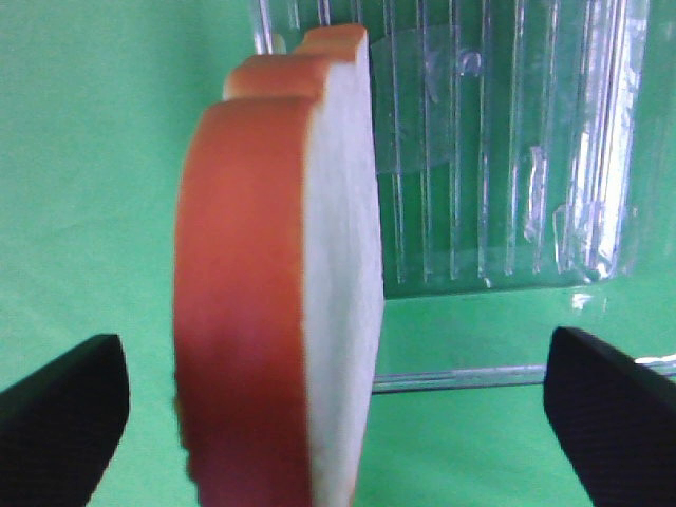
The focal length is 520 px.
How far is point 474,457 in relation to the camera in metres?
0.26

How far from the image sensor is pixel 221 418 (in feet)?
0.24

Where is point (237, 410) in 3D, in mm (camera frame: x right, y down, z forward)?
(-13, 24, 71)

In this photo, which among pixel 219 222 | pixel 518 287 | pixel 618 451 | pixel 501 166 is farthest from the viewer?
pixel 518 287

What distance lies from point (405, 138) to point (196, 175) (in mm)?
131

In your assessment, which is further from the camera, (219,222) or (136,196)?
(136,196)

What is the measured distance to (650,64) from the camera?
18.1 cm

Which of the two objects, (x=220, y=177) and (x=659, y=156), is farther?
(x=659, y=156)

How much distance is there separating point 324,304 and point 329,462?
1.03 inches

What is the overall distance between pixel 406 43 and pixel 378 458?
7.56 inches

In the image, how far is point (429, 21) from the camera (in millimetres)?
179

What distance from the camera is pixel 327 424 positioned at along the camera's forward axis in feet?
0.28

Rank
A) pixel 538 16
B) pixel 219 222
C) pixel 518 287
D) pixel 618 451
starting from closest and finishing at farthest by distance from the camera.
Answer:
pixel 219 222 → pixel 618 451 → pixel 538 16 → pixel 518 287

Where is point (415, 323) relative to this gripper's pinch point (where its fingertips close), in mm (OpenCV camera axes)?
(35, 9, 106)

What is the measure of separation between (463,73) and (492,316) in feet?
0.34

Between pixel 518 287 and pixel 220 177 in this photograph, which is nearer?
pixel 220 177

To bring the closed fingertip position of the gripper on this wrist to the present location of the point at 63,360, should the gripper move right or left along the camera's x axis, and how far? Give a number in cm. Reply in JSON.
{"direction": "left", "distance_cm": 5.2}

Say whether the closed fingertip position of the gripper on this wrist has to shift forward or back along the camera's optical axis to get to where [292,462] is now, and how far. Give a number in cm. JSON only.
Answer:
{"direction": "back", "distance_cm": 4.7}

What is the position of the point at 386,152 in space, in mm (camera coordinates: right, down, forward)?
(19, -29, 196)

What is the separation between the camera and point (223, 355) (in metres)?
0.07

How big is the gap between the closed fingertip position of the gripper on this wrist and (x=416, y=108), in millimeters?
107

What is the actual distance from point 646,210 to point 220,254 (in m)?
0.19

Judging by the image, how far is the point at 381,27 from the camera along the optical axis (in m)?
0.18

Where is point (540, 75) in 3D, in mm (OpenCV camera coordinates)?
(72, -55, 185)

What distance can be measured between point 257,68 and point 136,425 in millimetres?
210

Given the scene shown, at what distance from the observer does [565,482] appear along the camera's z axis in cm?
26.3

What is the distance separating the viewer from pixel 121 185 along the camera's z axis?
0.20 m
